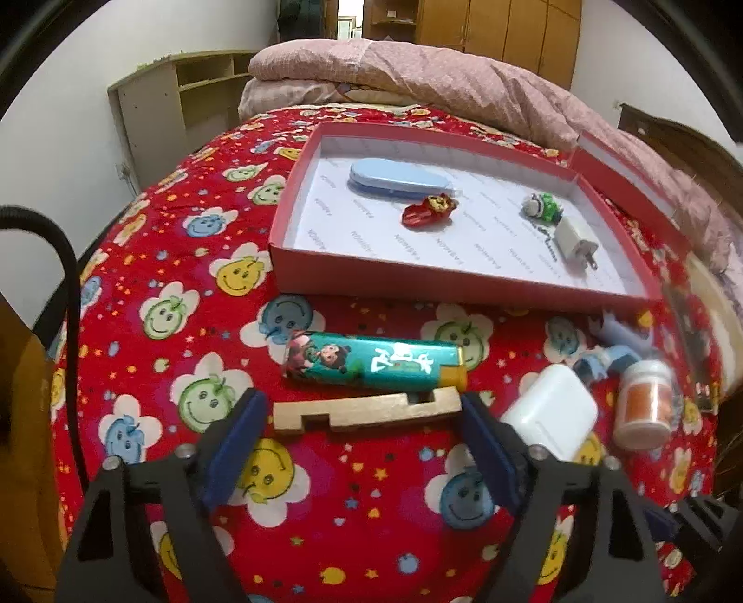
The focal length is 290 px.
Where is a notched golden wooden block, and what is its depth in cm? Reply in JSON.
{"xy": [367, 411], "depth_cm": 10.7}
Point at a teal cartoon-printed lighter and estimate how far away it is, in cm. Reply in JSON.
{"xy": [374, 364], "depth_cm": 11.7}
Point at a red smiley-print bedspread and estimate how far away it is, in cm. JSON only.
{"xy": [153, 288], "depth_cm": 14.1}
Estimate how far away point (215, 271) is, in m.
0.150
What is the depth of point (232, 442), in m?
0.079
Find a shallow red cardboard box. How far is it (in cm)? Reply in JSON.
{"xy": [446, 279], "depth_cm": 12.3}
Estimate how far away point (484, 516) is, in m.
0.090
